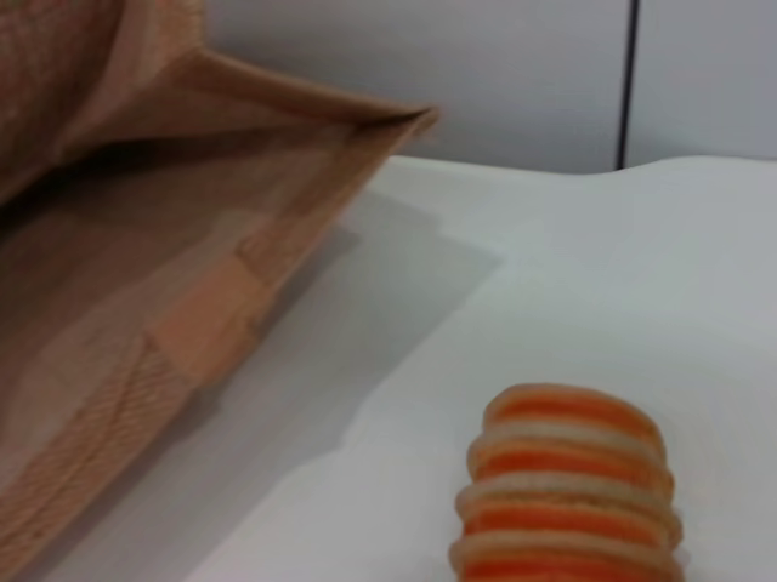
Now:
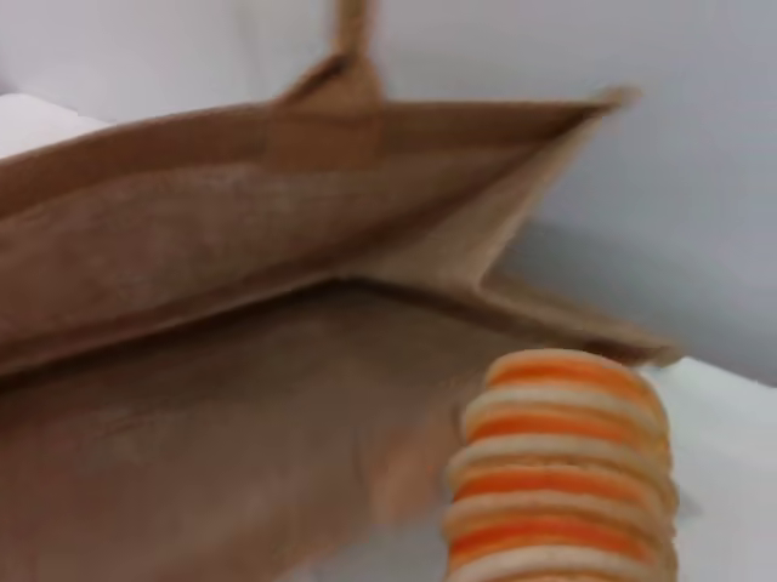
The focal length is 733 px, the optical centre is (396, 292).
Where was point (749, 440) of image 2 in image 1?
[522, 238]
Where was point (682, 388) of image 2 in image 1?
[453, 204]
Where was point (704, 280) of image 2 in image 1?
[461, 89]
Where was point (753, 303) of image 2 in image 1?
[513, 101]
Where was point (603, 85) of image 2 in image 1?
out of view
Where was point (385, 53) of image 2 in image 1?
out of view
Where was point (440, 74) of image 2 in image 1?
out of view
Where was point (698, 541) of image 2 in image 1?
[473, 346]
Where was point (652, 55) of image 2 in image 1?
out of view
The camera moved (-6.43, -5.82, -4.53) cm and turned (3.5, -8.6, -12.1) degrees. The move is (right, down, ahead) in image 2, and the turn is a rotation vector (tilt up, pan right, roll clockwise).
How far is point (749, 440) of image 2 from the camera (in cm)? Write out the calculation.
Same point in image 1: (522, 238)
Lens distortion: small
Corrected for the turn = (522, 238) rotated by (-3.5, 8.6, 12.1) degrees = (642, 322)
Disparity in y = 322 − 440 = -118 px
Pixels from centre = 322 − 292 = 30 px
Depth = (focal length × move down − pixels from centre × move ahead) ÷ disparity = (733 × (-5.82) − 30 × (-4.53)) ÷ (-118) = (-4266.06 − (-135.9)) ÷ (-118) = -4130.16 ÷ (-118) = 35.0 cm
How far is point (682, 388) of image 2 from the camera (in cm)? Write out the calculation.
Same point in image 1: (453, 204)
Lens distortion: small
Corrected for the turn = (453, 204) rotated by (-3.5, 8.6, 12.1) degrees = (577, 273)
Disparity in y = 273 − 388 = -115 px
Pixels from centre = 273 − 292 = -19 px
Depth = (focal length × move down − pixels from centre × move ahead) ÷ disparity = (733 × (-5.82) − (-19) × (-4.53)) ÷ (-115) = (-4266.06 − 86.07) ÷ (-115) = -4352.13 ÷ (-115) = 37.8 cm
